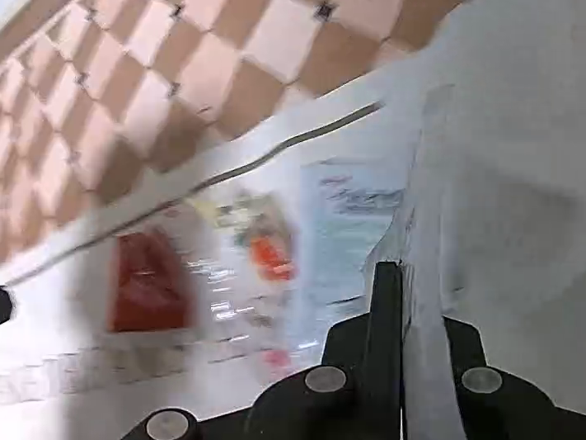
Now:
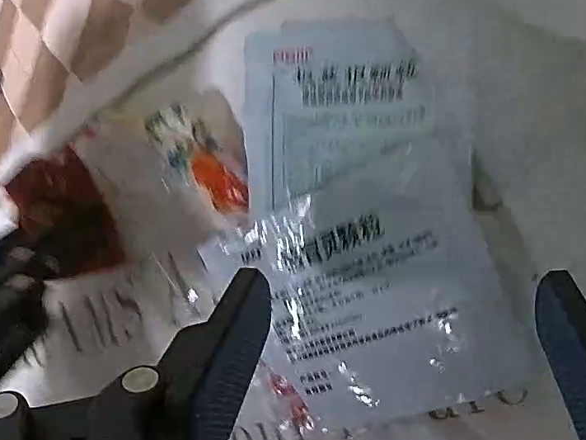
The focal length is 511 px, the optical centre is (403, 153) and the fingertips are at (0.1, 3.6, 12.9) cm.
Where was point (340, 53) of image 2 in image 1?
[370, 180]
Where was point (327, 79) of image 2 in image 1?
[360, 197]
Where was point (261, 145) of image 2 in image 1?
[308, 236]
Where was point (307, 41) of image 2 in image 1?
[347, 170]
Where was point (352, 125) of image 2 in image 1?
[372, 227]
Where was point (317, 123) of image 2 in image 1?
[348, 224]
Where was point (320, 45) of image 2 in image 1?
[356, 174]
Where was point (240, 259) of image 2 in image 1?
[282, 319]
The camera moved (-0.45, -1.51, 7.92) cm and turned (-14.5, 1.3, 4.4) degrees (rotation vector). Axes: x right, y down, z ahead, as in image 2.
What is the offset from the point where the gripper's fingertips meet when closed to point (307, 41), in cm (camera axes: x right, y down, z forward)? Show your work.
In image 1: (347, 170)
Lens distortion: too large to triangulate
Depth ≈ 17.3 cm
Right of the camera ≈ -3.4 cm
Down from the camera ≈ -3.9 cm
From the fingertips = (right, down, depth) - fingertips = (-3.4, -3.9, 17.3) - (0.1, 3.6, 12.9) = (-3.5, -7.5, 4.4) cm
Between the fingers? no
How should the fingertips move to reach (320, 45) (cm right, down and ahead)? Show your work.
In image 1: (356, 174)
Lens distortion: too large to triangulate
Depth ≈ 17.1 cm
Right of the camera = (x - centre x) × depth / focal length = (320 - 403) × 17.1 / 511 = -2.8 cm
Down from the camera = (y - centre y) × depth / focal length = (45 - 153) × 17.1 / 511 = -3.6 cm
From the fingertips = (right, down, depth) - fingertips = (-2.8, -3.6, 17.1) - (0.1, 3.6, 12.9) = (-2.9, -7.2, 4.2) cm
Between the fingers? no
